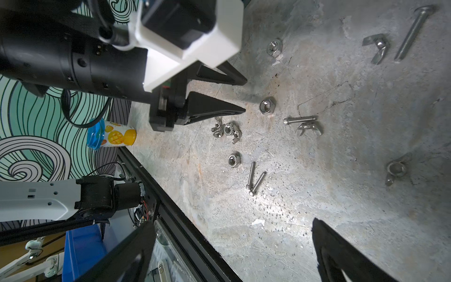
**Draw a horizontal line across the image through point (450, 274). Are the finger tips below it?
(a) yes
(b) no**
b

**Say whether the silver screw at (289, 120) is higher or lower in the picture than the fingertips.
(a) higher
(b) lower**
a

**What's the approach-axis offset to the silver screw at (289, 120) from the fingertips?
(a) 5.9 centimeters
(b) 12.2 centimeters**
b

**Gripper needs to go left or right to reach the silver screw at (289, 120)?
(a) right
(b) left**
a

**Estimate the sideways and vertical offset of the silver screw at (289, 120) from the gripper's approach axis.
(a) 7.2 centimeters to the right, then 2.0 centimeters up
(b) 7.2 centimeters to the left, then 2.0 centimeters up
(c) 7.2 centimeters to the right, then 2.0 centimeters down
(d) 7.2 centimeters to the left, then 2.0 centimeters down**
a

